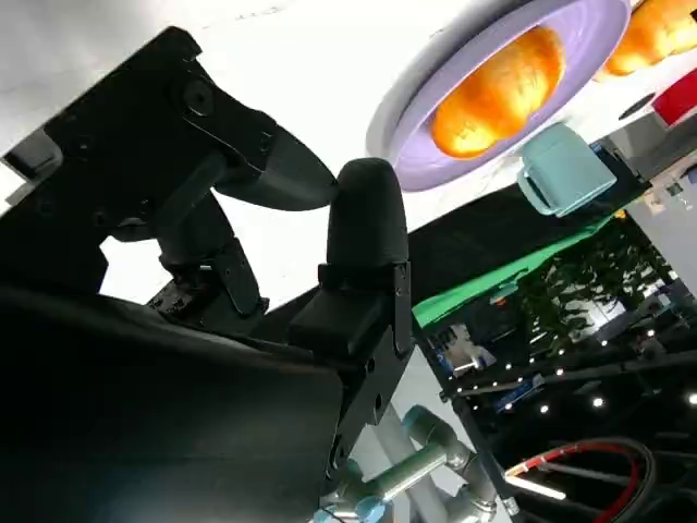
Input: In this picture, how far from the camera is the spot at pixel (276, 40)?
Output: The camera is 0.189 meters from the spot at pixel (276, 40).
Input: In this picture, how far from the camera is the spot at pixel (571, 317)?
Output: The camera is 3.855 meters from the spot at pixel (571, 317).
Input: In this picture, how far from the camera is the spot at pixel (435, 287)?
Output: The camera is 0.910 meters from the spot at pixel (435, 287).
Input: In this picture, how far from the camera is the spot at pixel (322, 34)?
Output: The camera is 0.199 meters from the spot at pixel (322, 34).
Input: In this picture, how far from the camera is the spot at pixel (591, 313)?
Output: The camera is 3.885 meters from the spot at pixel (591, 313).
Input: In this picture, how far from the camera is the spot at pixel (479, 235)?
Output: The camera is 0.954 meters from the spot at pixel (479, 235).
